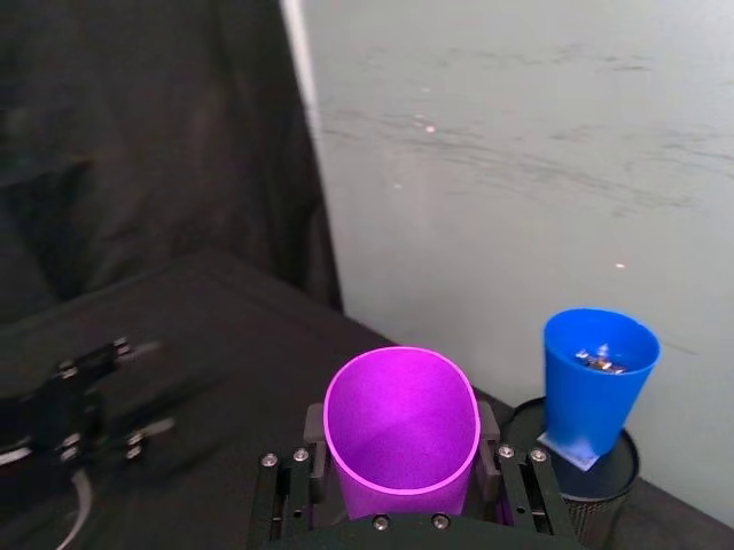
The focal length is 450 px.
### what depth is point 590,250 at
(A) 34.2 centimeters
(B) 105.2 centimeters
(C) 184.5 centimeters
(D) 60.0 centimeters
D

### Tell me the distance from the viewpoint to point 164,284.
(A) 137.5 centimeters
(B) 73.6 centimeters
B

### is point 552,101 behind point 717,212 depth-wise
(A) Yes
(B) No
A

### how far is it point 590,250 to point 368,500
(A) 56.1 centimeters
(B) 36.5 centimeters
A

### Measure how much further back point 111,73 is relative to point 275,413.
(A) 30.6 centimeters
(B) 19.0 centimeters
B

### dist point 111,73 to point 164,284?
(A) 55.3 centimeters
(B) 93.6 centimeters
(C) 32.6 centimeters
C

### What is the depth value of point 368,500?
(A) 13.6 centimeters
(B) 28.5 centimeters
A

